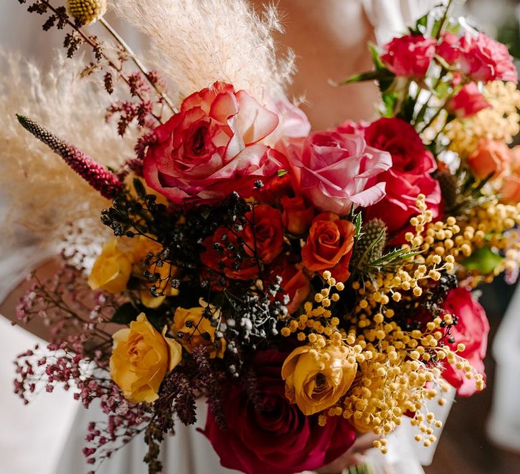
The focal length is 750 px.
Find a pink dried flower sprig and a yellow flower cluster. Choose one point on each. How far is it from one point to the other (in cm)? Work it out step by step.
Pink dried flower sprig: at (76, 160), depth ≈ 46.0 cm
Yellow flower cluster: at (383, 339), depth ≈ 48.5 cm
Offset in the image plane ≈ 22.4 cm
Depth offset = 48.5 - 46.0 = 2.5 cm
Distance = √(offset in the image plane² + depth offset²) = √(22.4² + 2.5²) = 22.5 cm
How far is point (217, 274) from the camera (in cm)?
47.0
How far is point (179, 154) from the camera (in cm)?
43.4
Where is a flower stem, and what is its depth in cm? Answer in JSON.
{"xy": [137, 62], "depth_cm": 46.0}
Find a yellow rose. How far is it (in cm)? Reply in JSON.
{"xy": [142, 359], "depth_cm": 46.1}
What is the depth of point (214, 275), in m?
0.469
